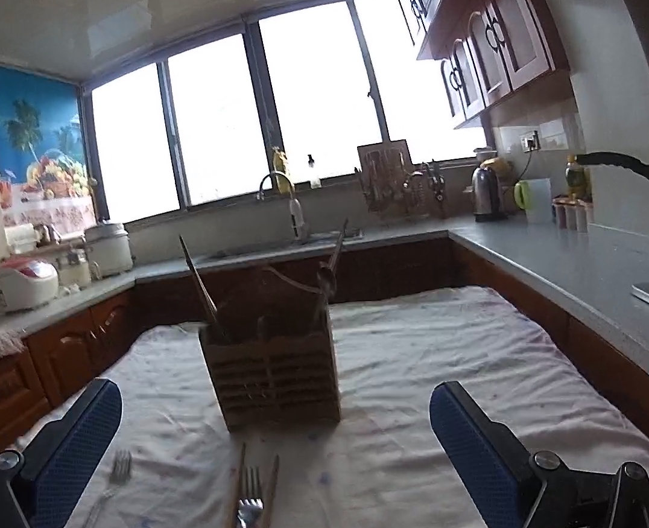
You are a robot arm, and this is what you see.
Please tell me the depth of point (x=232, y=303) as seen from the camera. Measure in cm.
45.2 cm

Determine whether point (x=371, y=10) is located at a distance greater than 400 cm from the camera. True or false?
false

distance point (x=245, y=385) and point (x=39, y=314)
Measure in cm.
117.9 cm

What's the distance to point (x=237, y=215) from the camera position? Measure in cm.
213.2 cm

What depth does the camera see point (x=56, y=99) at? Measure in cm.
185.2 cm

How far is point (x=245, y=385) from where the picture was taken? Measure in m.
0.411 m

